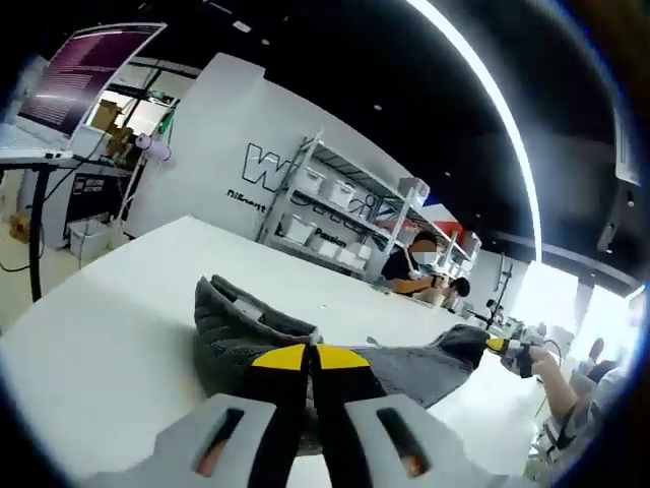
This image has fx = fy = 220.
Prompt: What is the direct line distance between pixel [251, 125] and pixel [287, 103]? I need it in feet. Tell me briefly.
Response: Just about 2.0ft.

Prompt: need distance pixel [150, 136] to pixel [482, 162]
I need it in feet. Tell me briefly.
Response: They're about 13.2ft apart.

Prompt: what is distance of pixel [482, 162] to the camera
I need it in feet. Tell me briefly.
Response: 7.4ft from the camera.

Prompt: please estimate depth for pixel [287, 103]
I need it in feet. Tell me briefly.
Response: 7.8ft, roughly.

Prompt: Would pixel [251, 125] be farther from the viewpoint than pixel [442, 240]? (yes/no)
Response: no

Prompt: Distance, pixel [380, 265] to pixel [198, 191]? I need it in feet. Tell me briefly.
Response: 7.1ft

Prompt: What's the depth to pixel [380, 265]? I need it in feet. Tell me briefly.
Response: About 6.3ft from the camera.

